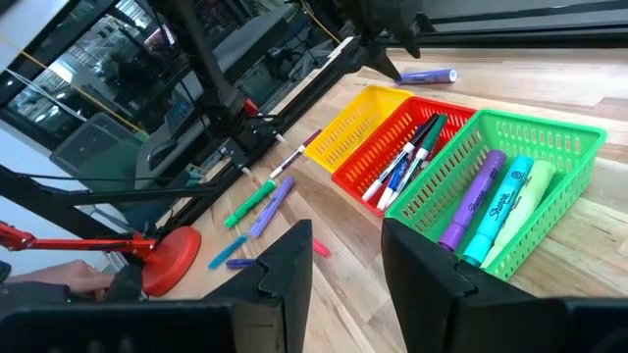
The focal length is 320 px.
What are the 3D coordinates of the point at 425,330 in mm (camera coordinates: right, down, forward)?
(24, 35, 72)

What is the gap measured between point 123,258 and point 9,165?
10.103ft

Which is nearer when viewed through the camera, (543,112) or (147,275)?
(543,112)

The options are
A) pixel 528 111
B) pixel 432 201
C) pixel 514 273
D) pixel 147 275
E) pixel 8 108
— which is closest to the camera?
pixel 514 273

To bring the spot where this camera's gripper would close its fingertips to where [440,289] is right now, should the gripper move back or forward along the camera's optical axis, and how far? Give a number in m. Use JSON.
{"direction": "back", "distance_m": 0.045}

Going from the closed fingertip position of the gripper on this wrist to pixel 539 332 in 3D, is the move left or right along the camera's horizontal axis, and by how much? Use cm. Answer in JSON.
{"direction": "right", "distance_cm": 1.7}

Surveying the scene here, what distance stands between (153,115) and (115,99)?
38.0 centimetres

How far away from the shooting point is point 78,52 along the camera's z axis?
3.030m

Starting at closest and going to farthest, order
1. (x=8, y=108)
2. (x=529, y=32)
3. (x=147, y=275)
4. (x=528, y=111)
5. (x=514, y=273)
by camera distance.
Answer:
1. (x=514, y=273)
2. (x=528, y=111)
3. (x=529, y=32)
4. (x=147, y=275)
5. (x=8, y=108)

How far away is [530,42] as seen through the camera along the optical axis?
1.392 ft

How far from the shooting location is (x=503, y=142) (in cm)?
31.9

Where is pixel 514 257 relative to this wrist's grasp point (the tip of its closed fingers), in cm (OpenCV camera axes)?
(14.0, 4.4, 13.3)

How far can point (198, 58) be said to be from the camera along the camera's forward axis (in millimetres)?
572

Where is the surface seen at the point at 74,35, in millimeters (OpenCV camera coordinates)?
(-2337, -1335, 2984)

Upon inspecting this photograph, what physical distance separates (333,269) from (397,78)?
1.030 ft

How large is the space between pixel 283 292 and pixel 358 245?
336 mm

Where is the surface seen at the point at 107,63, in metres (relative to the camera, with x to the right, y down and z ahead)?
(-2.130, -1.134, 3.152)

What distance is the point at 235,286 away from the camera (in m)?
0.062

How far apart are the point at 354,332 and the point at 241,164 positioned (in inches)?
19.36

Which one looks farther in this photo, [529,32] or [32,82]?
[32,82]

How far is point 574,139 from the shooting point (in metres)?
0.254

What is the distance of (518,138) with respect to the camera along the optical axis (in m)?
0.301

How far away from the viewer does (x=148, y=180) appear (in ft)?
3.151

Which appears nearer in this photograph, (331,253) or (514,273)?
(514,273)

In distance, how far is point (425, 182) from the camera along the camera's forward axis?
31.5 centimetres

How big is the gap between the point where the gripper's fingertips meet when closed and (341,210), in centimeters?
33.8

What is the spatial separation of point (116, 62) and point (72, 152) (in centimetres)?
122.4
